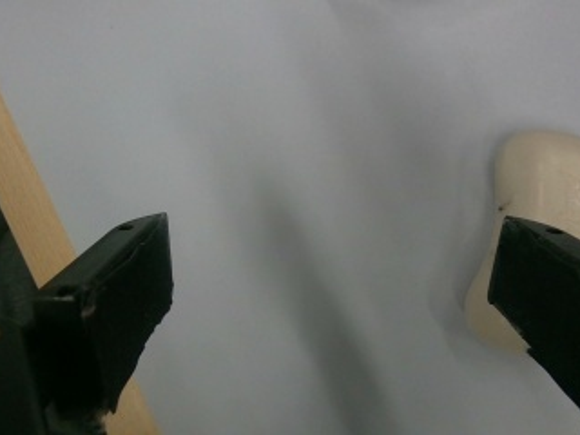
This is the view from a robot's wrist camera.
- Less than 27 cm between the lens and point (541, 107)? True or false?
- True
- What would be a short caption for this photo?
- Gripper above a pale surface beside a cream object
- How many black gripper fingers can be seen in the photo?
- There are two black gripper fingers.
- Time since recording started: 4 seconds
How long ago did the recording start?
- The recording started 4 seconds ago.
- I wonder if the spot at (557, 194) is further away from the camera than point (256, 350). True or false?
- False
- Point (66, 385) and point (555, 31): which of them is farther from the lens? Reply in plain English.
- Depth comparison of point (66, 385) and point (555, 31): the farther is point (555, 31).
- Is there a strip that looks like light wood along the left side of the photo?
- Yes, a light wood-coloured strip runs along the left side.
